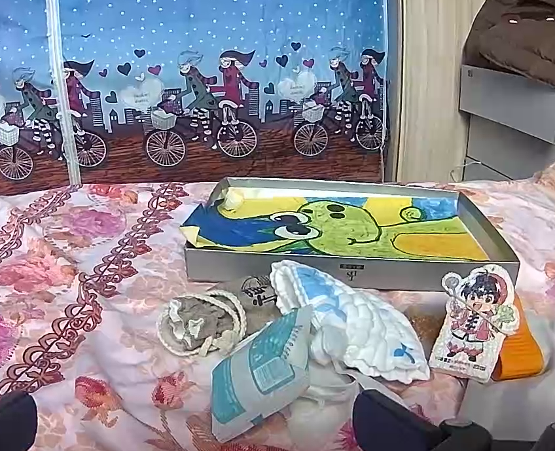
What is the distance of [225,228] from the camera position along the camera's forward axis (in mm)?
625

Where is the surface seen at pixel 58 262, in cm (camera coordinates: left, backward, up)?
(25.0, -52.3, -4.0)

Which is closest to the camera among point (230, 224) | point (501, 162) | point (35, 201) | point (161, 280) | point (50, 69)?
point (161, 280)

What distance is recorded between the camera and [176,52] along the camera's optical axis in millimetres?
1139

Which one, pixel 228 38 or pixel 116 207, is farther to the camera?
pixel 228 38

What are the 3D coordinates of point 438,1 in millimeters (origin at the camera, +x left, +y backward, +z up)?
(-481, -1253, 642)

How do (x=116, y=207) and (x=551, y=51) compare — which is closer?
(x=116, y=207)

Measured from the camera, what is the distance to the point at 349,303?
0.385 meters

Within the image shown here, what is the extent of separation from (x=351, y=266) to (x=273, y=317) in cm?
12.5

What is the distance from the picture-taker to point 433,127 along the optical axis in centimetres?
138.9

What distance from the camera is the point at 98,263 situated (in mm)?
538

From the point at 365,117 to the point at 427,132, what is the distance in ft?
0.678

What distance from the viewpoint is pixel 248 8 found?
114.9 centimetres

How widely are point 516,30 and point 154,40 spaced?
88.8 centimetres

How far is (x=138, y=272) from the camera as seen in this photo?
1.709ft

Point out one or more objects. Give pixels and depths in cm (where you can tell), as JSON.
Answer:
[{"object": "teal-white packet", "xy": [258, 372], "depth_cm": 31.5}, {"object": "white quilted cloth", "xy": [353, 323], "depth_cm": 36.9}, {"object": "blue fabric wardrobe", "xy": [98, 22], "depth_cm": 106.0}, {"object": "coiled rope pouch", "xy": [199, 326]}, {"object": "cartoon figure pillow", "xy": [474, 326], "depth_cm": 37.5}, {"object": "grey tray", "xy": [347, 274]}]

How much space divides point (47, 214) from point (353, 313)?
0.503 metres

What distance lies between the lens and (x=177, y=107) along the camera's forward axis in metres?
1.188
